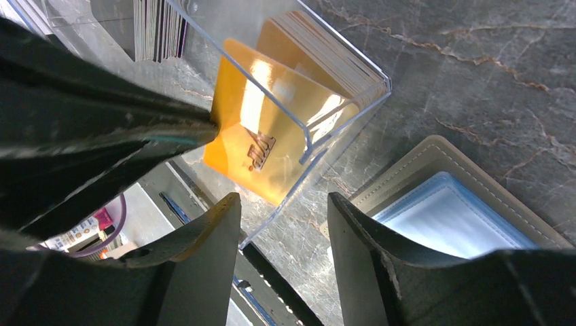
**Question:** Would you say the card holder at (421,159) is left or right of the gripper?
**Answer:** Right

